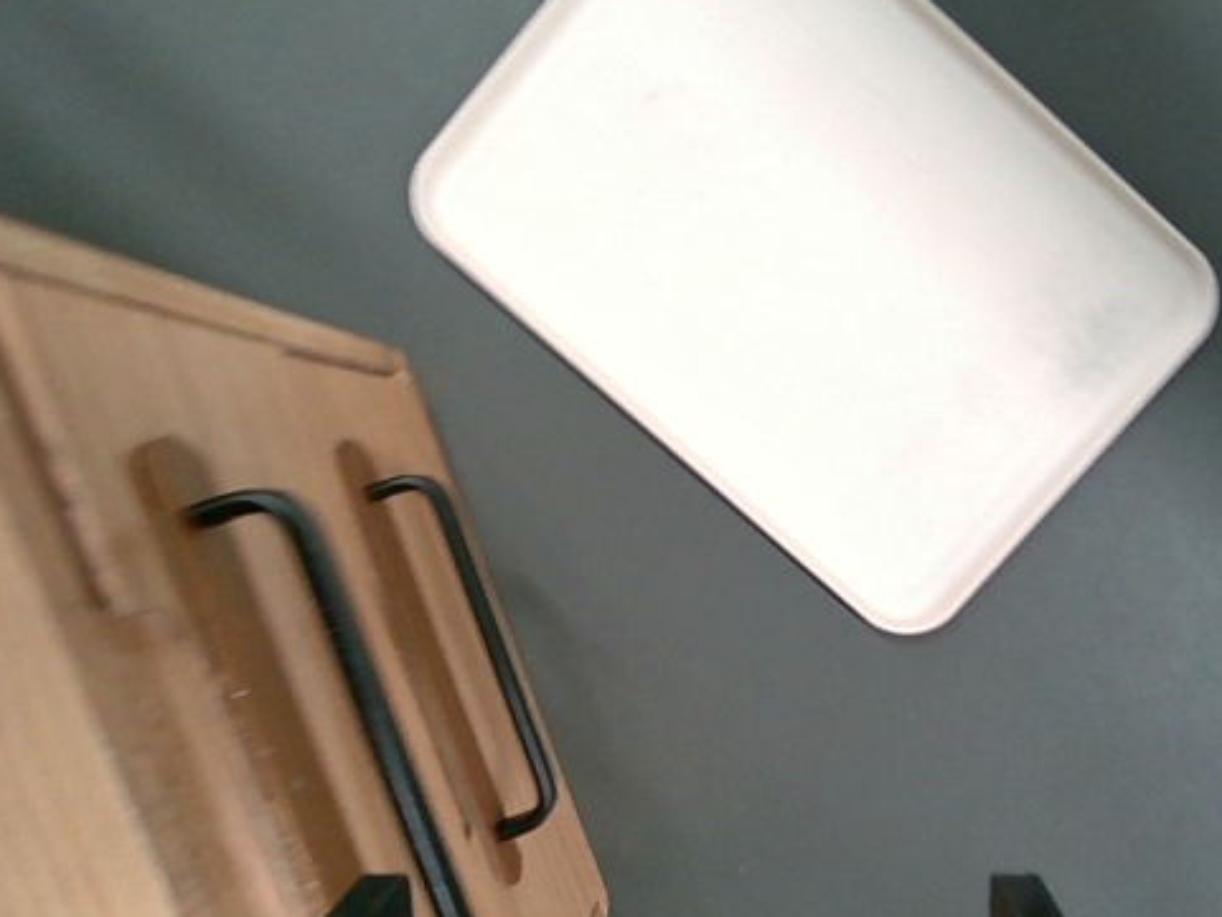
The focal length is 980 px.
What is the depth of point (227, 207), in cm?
53.3
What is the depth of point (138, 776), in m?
0.23
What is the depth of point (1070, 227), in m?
0.53
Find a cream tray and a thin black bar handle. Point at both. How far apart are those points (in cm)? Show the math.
Cream tray: pixel (816, 252), depth ≈ 53.4 cm
Thin black bar handle: pixel (369, 702), depth ≈ 28.4 cm
Gap in the image plane ≈ 25.5 cm
Depth gap = 53.4 - 28.4 = 25.0 cm
Distance = sqrt(gap in the image plane^2 + depth gap^2) = sqrt(25.5^2 + 25.0^2) = 35.7 cm
